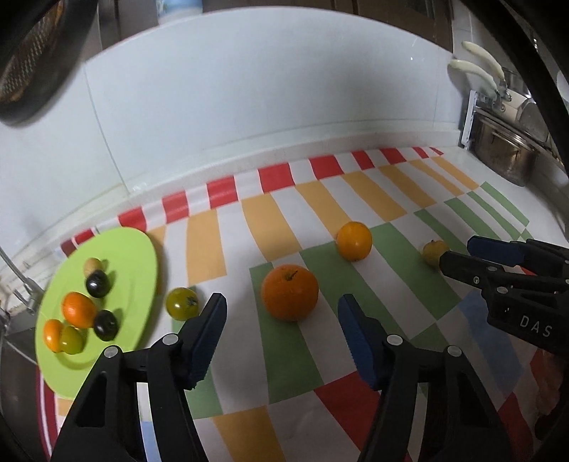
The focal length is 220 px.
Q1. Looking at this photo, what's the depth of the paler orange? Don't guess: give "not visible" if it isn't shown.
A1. About 17.2 cm.

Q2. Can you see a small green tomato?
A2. Yes.

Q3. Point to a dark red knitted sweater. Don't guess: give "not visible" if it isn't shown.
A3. not visible

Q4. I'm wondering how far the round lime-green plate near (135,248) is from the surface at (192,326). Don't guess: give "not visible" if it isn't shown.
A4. About 17.3 cm.

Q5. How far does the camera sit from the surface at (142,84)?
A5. About 16.3 cm.

